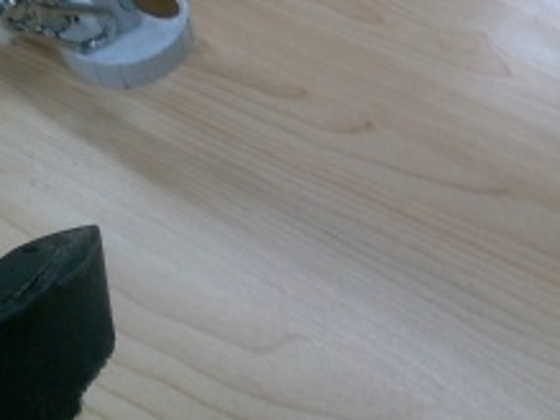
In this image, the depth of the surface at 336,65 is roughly 0.256 metres.
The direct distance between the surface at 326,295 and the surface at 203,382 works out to 0.054 metres.
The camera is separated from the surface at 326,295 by 0.211 metres.
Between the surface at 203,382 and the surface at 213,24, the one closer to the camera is the surface at 203,382.
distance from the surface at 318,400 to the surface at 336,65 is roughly 0.147 metres
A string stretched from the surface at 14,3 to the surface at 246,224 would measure 0.119 metres.
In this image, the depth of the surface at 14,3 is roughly 0.218 metres.
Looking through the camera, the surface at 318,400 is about 0.195 metres away.
